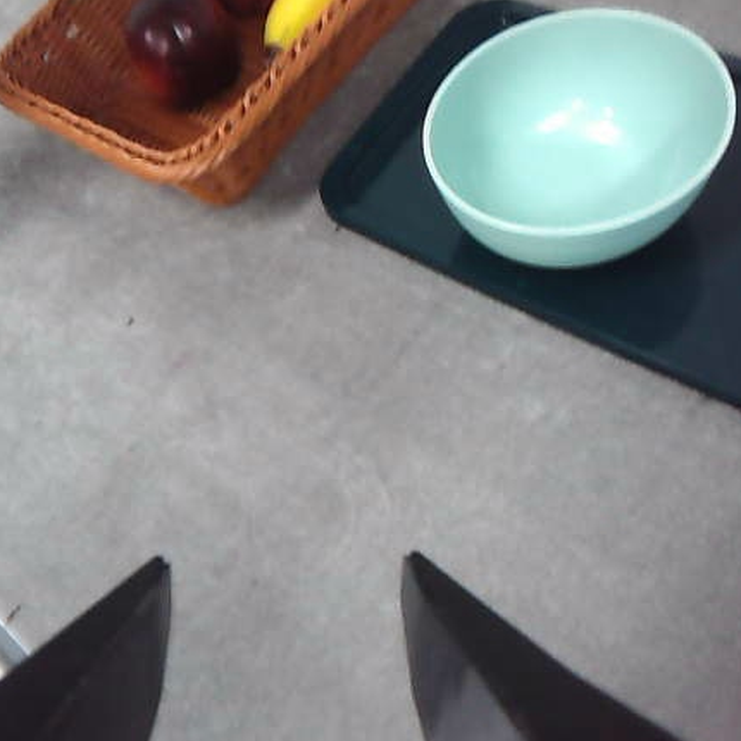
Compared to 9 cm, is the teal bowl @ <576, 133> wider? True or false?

True

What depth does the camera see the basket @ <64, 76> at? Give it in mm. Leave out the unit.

486

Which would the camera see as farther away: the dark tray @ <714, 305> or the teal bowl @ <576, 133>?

teal bowl

